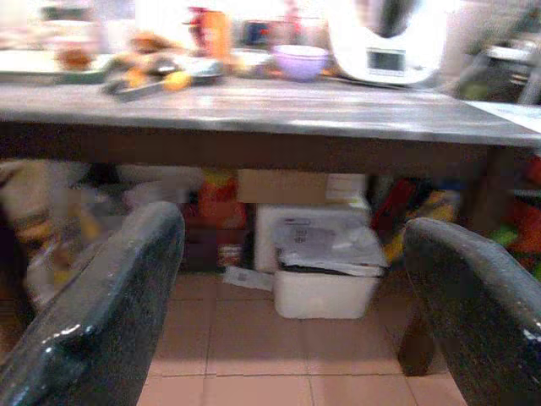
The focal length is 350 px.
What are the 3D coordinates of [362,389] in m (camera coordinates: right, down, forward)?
(0.233, 0.495, 0.903)

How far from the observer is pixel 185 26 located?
871mm

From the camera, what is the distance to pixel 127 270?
6.5 cm

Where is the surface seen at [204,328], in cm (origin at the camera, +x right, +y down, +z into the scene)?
(-20.7, 38.2, 103.4)

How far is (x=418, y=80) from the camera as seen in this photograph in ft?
2.894

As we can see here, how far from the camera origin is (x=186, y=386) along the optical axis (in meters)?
0.886

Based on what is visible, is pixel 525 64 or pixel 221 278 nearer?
pixel 525 64

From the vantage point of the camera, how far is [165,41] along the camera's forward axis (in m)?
0.817

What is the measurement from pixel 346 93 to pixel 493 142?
1.079 ft

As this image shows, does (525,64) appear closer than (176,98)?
No

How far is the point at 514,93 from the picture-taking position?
962 mm

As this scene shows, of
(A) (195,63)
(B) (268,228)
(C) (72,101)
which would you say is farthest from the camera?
(B) (268,228)

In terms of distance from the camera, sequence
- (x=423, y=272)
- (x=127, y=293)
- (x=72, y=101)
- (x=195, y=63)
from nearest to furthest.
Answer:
(x=127, y=293) → (x=423, y=272) → (x=72, y=101) → (x=195, y=63)

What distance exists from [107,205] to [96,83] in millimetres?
457

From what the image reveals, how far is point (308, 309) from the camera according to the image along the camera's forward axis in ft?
3.473

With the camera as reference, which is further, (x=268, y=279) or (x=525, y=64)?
(x=268, y=279)

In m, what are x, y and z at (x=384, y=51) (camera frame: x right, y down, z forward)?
(0.286, -0.390, 0.892)

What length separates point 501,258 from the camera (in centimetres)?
7.1

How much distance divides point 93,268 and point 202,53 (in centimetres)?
86.9

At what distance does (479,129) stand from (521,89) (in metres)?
0.516

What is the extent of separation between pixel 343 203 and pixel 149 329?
1.134m

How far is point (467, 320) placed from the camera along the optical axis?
7.3 centimetres

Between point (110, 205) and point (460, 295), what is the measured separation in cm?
113.4
